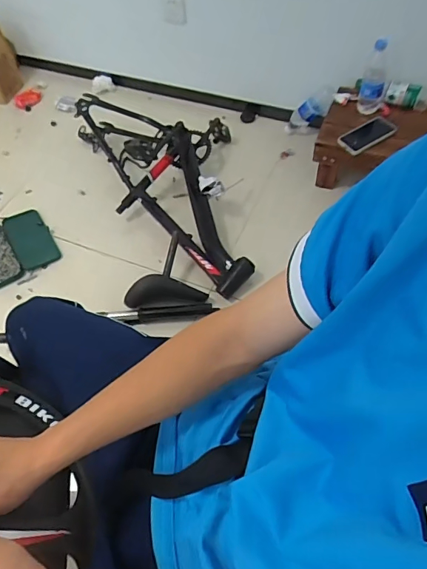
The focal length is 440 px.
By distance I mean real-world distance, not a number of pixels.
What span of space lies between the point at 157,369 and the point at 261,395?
0.375 ft

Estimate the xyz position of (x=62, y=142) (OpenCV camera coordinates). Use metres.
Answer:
(-0.580, -0.545, 1.709)

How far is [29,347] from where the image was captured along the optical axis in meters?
0.677

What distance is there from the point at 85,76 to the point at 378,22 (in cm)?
116.5

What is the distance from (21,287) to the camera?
4.301 ft

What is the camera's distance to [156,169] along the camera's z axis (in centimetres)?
145.0

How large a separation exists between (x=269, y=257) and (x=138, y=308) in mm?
424

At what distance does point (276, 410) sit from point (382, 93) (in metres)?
1.299

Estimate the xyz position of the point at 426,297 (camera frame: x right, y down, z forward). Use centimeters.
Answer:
(12.2, 0.8, 25.7)

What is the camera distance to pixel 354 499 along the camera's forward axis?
298mm

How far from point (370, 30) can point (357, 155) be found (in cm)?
35.3

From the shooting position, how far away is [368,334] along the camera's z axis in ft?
0.953

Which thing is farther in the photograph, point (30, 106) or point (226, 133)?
point (30, 106)

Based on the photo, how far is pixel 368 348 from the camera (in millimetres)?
292

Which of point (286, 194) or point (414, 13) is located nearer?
point (414, 13)

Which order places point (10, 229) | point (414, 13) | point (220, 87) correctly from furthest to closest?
point (220, 87)
point (10, 229)
point (414, 13)

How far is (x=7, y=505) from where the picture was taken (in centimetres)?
41.2

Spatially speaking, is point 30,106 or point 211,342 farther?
point 30,106

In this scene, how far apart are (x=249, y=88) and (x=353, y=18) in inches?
18.33

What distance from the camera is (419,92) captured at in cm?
139.4

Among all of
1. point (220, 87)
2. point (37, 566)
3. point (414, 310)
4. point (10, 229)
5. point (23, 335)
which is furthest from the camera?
point (220, 87)

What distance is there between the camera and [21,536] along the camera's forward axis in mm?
517

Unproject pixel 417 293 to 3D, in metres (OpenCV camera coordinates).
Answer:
(0.119, 0.005, 0.261)
